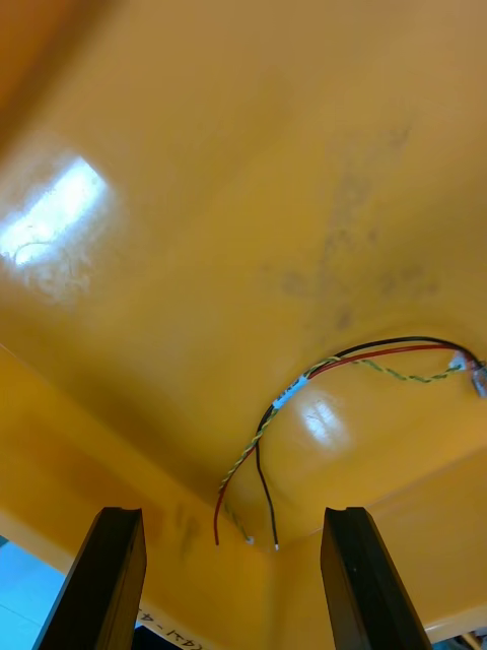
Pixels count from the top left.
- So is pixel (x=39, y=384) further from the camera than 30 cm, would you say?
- no
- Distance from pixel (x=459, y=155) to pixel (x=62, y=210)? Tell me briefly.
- Close to 15.8 cm.
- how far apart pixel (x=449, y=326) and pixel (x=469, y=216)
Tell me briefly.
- Close to 4.9 cm.
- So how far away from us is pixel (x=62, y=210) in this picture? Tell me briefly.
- About 16.8 cm.
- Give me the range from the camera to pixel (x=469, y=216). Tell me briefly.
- 15.7 cm.
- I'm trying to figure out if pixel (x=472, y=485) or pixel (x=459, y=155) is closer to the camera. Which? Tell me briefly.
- Closer: pixel (x=459, y=155)
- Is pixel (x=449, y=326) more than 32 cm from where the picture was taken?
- no
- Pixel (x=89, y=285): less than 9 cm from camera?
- no
